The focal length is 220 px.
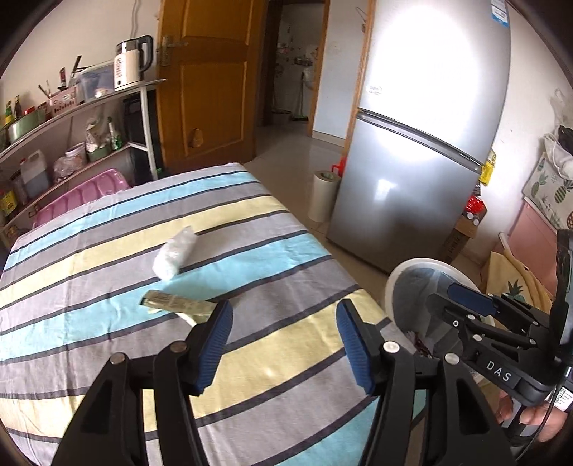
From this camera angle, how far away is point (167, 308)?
17.0cm

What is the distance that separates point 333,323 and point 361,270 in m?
0.795

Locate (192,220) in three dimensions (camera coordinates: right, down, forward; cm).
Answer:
(-12.6, -3.5, 28.8)

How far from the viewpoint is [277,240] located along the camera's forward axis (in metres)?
0.274

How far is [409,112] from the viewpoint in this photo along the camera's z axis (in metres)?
0.516

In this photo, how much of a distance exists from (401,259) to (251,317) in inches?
32.41

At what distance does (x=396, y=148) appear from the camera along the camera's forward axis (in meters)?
0.607

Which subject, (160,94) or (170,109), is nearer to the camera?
(160,94)

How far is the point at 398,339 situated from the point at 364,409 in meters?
0.081

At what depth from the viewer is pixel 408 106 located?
0.507 metres

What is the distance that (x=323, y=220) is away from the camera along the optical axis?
1153 millimetres

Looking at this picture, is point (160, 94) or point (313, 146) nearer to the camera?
point (160, 94)

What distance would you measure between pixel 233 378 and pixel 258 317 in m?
0.062

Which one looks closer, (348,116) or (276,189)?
(276,189)

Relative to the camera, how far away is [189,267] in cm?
23.0

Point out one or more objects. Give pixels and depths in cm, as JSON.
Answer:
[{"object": "white crumpled wad", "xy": [174, 256], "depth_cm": 21.0}, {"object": "flat gold wrapper", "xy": [179, 303], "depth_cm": 17.9}, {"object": "striped desk", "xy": [107, 286], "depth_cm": 19.2}]

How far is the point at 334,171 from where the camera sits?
1.202 metres

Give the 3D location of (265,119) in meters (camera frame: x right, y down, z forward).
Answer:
(-0.248, -1.728, 2.634)
